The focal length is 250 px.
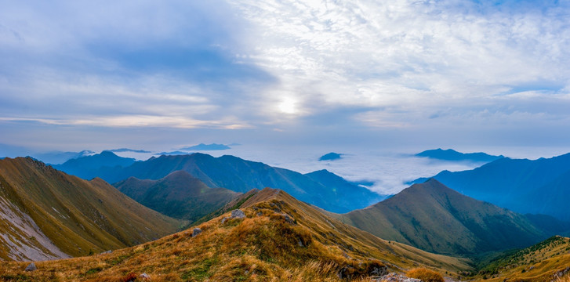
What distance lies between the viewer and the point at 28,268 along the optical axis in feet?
65.8

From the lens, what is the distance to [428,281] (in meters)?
15.9

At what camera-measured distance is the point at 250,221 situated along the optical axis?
24.8 metres

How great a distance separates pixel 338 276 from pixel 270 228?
7292mm

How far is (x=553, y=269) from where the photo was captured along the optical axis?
4953 cm

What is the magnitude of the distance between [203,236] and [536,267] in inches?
3227

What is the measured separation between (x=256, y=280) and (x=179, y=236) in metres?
19.0

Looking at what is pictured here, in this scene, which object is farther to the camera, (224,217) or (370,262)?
(224,217)

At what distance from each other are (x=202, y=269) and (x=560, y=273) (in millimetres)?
55869

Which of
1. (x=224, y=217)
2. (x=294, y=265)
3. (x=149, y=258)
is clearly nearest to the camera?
(x=294, y=265)

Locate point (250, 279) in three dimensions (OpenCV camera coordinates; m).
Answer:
(-2.03, 8.13, 14.66)

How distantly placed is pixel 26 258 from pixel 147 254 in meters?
89.4

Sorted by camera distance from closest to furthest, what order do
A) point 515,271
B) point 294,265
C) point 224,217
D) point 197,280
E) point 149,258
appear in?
1. point 197,280
2. point 294,265
3. point 149,258
4. point 224,217
5. point 515,271

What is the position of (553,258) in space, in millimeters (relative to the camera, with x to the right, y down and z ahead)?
(65020, 28529, 60312)

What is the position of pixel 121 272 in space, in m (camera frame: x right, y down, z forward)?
(-12.61, 10.15, 19.28)

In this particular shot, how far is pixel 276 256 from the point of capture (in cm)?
1988

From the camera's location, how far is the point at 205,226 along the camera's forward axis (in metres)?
31.2

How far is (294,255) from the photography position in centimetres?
2097

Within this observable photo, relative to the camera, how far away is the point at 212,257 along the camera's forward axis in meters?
20.0

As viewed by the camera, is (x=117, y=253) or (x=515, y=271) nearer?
(x=117, y=253)

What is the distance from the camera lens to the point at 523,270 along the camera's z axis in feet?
219

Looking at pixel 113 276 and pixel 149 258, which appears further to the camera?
pixel 149 258

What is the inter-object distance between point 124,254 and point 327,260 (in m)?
21.3
